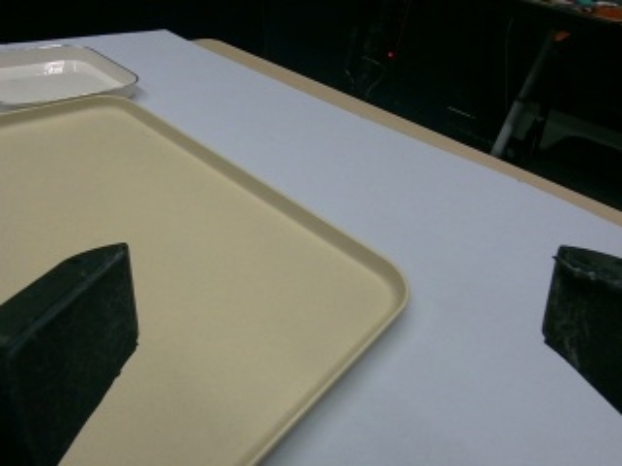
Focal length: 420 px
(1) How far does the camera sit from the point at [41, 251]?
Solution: It's about 26.7 cm away.
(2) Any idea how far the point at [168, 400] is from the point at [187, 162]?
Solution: Estimated: 23.0 cm.
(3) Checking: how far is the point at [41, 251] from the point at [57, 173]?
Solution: roughly 9.4 cm
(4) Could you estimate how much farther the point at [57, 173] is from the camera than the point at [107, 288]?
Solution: By about 25.7 cm.
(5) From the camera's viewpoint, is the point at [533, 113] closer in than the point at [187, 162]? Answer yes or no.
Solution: No.
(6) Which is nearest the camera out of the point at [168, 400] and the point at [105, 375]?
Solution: The point at [105, 375] is closer to the camera.
